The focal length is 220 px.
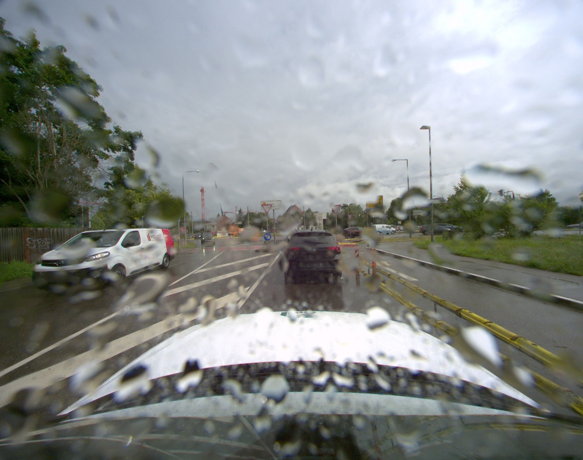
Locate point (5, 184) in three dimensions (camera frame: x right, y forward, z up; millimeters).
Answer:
(-14796, 11130, 2252)

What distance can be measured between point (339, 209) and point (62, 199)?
52.7ft

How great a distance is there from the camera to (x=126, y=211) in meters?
34.3

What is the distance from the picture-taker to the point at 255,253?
15.3 m

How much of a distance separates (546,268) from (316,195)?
11635 millimetres

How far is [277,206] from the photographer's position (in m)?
19.9

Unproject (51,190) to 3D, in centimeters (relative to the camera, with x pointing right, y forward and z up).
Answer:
(-1322, 1181, 205)

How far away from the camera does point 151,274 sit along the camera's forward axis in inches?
342

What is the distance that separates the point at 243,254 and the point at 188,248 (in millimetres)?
12840

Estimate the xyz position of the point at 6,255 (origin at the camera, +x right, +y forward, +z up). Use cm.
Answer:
(-1164, 880, -108)

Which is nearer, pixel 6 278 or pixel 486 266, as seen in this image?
pixel 486 266

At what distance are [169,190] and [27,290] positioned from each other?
27.2 metres

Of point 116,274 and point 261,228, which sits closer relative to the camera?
point 116,274

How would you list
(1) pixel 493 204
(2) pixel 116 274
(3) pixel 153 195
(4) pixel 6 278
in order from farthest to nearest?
1. (3) pixel 153 195
2. (1) pixel 493 204
3. (4) pixel 6 278
4. (2) pixel 116 274

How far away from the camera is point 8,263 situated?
8.50 metres

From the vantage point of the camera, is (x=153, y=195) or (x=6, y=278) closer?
(x=6, y=278)

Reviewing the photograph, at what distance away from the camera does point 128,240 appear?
25.8 feet

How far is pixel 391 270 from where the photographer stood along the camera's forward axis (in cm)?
796

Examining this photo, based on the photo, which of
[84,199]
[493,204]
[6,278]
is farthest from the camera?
[493,204]

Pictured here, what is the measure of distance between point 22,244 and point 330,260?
1307 centimetres

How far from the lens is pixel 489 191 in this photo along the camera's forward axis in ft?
61.2

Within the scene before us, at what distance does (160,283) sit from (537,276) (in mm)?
12804

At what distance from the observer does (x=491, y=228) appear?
17.6 meters
